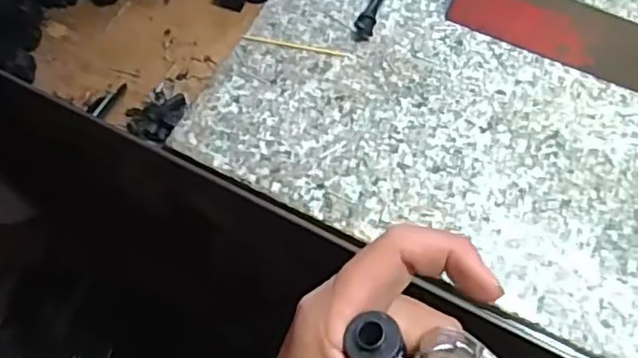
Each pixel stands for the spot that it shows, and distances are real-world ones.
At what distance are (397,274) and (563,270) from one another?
12.3cm

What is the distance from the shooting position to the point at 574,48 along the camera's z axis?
1.122 feet

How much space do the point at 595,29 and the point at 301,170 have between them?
0.182m

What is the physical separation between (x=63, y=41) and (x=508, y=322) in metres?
0.299

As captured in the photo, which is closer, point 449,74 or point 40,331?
point 449,74

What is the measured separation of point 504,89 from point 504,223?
3.12 inches

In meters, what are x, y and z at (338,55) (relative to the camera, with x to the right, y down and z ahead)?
(0.012, -0.070, 0.348)

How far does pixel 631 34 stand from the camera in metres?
0.328

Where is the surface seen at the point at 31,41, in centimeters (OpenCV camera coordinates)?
(-17.1, -8.3, 37.9)

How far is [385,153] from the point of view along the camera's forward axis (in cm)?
32.4

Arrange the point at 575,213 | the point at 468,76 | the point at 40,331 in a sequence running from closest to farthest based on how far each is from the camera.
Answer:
the point at 575,213
the point at 468,76
the point at 40,331

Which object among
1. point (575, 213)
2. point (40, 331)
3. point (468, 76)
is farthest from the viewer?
point (40, 331)

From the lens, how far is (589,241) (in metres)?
0.306

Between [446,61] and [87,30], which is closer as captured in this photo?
[446,61]

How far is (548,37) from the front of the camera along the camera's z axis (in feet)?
1.132

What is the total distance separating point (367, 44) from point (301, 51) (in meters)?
0.038

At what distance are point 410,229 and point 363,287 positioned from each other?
2.6 centimetres

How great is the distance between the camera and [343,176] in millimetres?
319

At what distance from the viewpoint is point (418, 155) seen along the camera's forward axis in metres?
0.323

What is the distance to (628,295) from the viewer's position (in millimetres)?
295

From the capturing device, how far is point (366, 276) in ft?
0.711

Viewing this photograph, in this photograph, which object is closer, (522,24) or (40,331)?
(522,24)

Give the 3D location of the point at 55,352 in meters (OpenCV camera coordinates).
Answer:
(-0.388, 0.255, 0.978)
